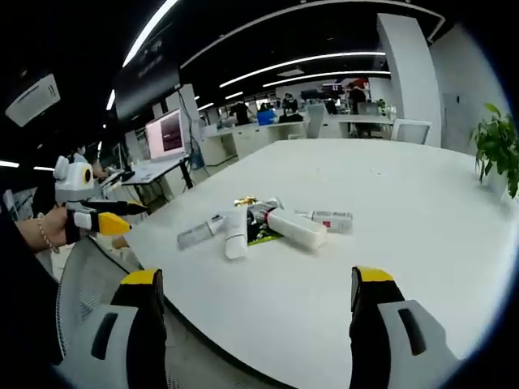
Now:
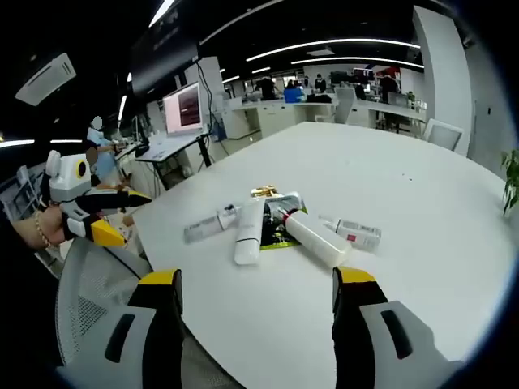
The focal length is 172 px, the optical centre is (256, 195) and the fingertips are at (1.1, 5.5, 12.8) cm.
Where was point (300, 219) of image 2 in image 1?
[280, 214]
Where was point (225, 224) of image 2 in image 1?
[214, 228]
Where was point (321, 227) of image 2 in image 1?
[299, 218]
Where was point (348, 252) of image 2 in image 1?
[325, 235]
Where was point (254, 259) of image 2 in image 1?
[243, 252]
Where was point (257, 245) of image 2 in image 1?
[244, 240]
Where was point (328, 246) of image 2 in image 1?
[307, 231]
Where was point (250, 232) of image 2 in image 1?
[238, 230]
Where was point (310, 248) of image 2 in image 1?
[292, 237]
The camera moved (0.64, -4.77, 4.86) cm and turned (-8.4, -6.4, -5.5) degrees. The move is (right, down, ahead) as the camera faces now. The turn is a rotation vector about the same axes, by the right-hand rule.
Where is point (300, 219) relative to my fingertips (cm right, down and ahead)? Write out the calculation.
Match in image 1: (280, 214)
Lens distortion: small
With the camera's turn undone = (280, 214) rotated by (8.4, 6.4, 5.5) degrees = (299, 192)
Disparity in y = 192 - 219 = -27 px
Pixels from centre = 192 - 195 = -3 px
Depth = (focal length · move down - pixels from centre · move ahead) / disparity = (172 · (-4.77) - (-3) · 4.86) / (-27) = (-820.44 - (-14.58)) / (-27) = -805.86 / (-27) = 29.8 cm
Right of the camera ≈ 7.8 cm
Down from the camera ≈ 4.3 cm
From the fingertips = (right, down, depth) - fingertips = (7.8, 4.3, 29.8) - (1.1, 5.5, 12.8) = (6.7, -1.2, 17.0) cm
Is that point where the fingertips would close? no
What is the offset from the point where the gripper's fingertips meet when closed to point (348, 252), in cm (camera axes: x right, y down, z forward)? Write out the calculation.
Match in image 1: (325, 235)
Lens distortion: too large to triangulate
Estimated depth ≈ 22.5 cm
Right of the camera ≈ 13.9 cm
Down from the camera ≈ 8.7 cm
From the fingertips = (right, down, depth) - fingertips = (13.9, 8.7, 22.5) - (1.1, 5.5, 12.8) = (12.8, 3.2, 9.7) cm
Is that point where the fingertips would close? no
